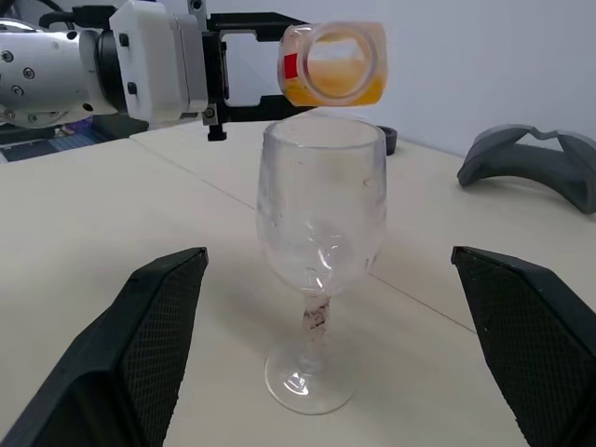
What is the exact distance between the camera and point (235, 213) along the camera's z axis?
1.511 feet

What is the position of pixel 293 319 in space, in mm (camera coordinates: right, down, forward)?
(2, 82, 308)

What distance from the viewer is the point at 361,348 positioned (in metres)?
0.286

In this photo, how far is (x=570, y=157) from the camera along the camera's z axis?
484 mm

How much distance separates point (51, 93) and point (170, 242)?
209 mm

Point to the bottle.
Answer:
(334, 62)

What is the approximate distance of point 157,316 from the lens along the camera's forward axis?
6.9 centimetres

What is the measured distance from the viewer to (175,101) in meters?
0.195

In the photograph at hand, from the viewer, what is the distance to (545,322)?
0.066 m

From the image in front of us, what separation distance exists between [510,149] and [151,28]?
1.655ft

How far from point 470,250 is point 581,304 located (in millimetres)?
31

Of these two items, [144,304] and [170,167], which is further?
[170,167]

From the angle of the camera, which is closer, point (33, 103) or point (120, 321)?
point (120, 321)

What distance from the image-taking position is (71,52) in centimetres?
20.8

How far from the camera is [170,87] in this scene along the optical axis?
19.2cm

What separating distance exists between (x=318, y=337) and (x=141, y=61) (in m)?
0.199

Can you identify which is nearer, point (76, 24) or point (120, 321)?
point (120, 321)

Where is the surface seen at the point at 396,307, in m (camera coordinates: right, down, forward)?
(0.093, 0.076, 0.327)
